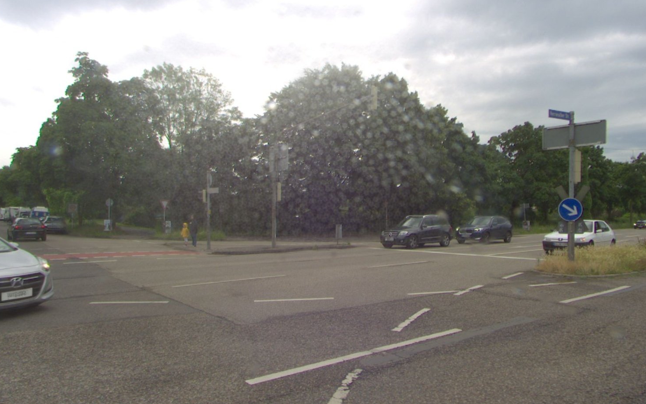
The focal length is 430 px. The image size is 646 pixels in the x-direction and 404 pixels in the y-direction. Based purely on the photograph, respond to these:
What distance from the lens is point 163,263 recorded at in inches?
561

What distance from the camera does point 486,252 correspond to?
19745 mm

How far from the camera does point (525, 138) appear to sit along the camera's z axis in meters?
57.8

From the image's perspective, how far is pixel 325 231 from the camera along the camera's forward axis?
37.7m

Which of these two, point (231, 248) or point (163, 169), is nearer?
point (231, 248)

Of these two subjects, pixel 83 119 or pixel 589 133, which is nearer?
pixel 589 133

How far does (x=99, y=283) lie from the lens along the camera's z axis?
981 centimetres

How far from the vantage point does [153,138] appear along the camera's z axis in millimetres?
37487

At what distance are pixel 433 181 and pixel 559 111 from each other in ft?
91.3

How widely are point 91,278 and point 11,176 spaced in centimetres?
6263

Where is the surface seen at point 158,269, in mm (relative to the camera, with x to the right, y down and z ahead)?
(-4788, 1896, 12475)

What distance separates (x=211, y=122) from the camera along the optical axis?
37.4 metres

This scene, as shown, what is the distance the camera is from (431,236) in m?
22.3

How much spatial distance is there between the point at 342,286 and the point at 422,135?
33.2m

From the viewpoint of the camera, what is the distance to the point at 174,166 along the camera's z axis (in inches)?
1393

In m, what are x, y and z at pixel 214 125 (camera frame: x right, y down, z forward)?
(-9.46, -6.39, 37.78)

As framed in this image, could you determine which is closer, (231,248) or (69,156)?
(231,248)

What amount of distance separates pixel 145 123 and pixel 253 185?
412 inches

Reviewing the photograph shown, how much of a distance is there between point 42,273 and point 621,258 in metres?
14.1

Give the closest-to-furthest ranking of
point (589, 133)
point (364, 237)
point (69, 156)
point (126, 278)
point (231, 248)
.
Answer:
point (126, 278)
point (589, 133)
point (231, 248)
point (364, 237)
point (69, 156)

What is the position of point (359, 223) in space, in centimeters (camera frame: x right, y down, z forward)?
(332, 193, 3900)

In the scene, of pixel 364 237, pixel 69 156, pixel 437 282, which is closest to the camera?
pixel 437 282

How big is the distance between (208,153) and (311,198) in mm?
8851
